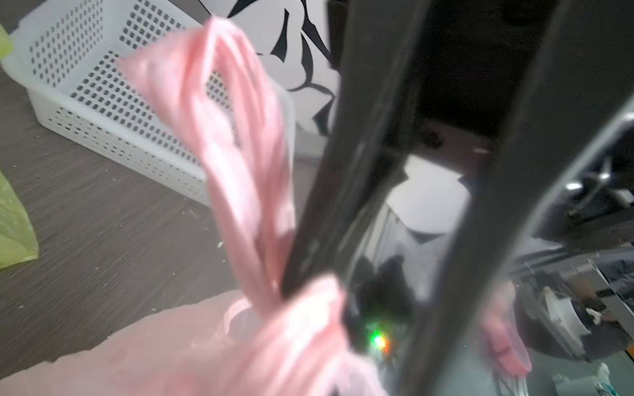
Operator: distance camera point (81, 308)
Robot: 32.2 cm
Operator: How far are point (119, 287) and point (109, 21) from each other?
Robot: 37.0 cm
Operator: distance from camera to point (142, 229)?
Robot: 39.6 cm
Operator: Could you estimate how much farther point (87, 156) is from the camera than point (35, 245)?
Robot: 8.1 cm
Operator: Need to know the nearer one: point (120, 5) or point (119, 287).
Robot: point (119, 287)
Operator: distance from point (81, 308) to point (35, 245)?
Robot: 7.4 cm
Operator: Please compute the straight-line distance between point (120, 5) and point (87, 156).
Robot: 23.0 cm
